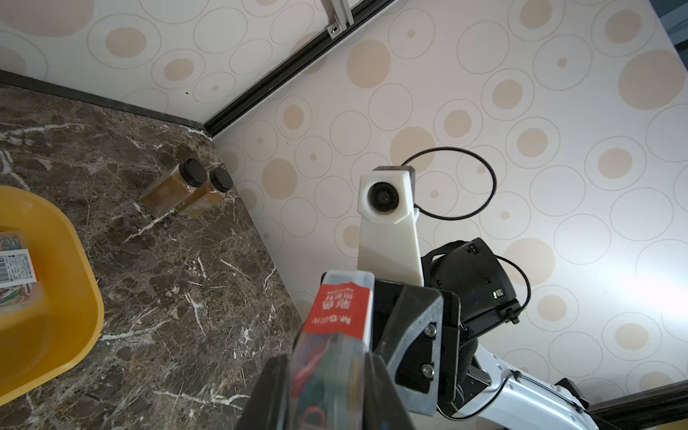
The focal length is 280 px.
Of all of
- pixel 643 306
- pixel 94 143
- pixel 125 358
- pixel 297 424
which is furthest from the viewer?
pixel 643 306

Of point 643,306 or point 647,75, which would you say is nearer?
point 647,75

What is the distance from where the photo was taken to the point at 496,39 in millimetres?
636

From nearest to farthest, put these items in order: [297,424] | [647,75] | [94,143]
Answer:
[297,424] < [94,143] < [647,75]

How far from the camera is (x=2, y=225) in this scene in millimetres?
242

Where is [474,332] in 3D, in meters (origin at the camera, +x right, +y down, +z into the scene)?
(0.123, 0.104, 0.279)

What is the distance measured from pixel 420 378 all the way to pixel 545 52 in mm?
721

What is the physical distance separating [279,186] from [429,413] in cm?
66.6

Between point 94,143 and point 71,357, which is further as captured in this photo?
point 94,143

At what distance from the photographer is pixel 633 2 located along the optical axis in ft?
1.934

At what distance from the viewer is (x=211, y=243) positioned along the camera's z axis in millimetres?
535

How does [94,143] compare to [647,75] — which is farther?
[647,75]

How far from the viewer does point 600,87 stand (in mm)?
614

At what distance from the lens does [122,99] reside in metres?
0.501

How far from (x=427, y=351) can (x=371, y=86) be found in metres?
0.638

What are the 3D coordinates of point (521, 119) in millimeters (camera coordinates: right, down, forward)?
(386, -197, 645)

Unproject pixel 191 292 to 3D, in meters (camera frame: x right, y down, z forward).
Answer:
(-0.250, 0.119, 0.441)

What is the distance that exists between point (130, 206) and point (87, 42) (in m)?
0.234

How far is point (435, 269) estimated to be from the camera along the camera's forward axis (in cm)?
27.1

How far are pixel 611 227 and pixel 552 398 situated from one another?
1.489 ft

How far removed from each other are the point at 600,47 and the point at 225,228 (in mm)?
851

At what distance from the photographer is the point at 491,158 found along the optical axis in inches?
26.18

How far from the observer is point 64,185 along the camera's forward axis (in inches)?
12.98
